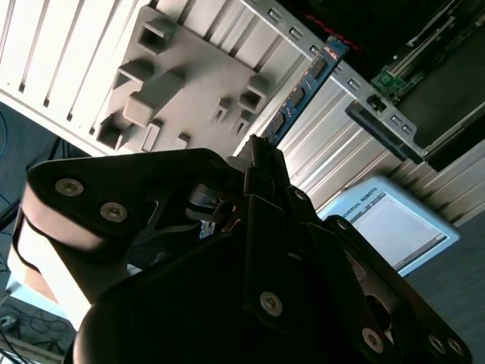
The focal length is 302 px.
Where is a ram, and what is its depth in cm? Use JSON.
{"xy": [303, 86], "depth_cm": 15.7}
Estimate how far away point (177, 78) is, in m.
0.421
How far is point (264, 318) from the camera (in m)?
0.063
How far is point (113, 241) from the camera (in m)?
0.071
